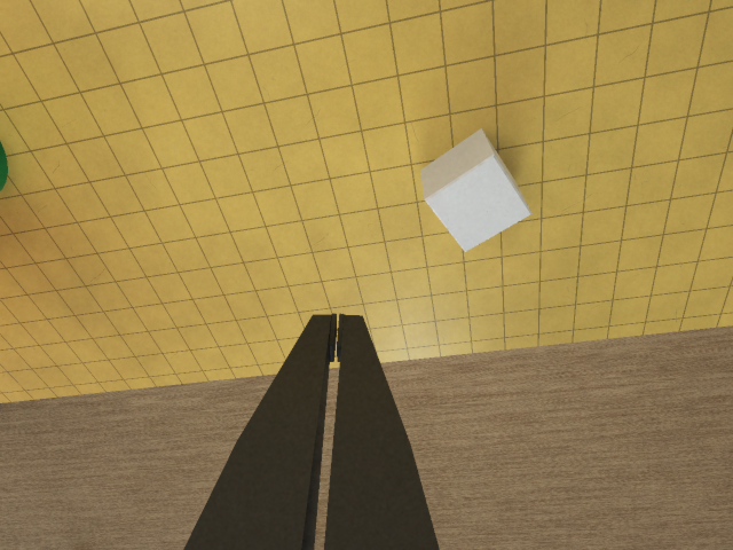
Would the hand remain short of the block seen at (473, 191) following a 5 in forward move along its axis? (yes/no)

no

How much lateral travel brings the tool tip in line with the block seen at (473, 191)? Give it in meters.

right 0.070 m

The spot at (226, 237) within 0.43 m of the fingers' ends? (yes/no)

yes

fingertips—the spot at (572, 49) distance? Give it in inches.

approximately 7.8 in

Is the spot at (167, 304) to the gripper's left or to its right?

left

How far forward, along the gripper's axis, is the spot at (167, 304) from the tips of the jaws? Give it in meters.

approximately 0.144 m

